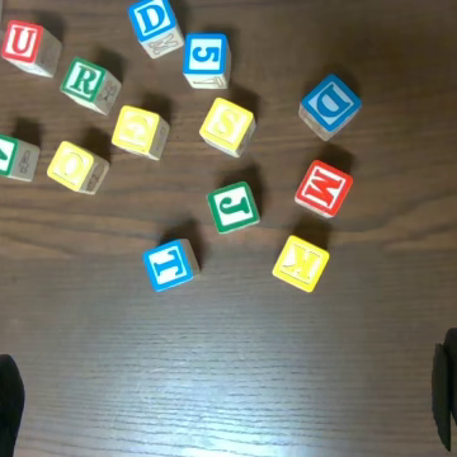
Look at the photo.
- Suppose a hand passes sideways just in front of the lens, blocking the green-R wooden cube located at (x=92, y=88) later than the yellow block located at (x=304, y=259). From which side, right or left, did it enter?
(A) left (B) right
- (B) right
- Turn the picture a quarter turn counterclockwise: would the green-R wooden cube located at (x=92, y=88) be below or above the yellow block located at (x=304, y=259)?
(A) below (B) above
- (A) below
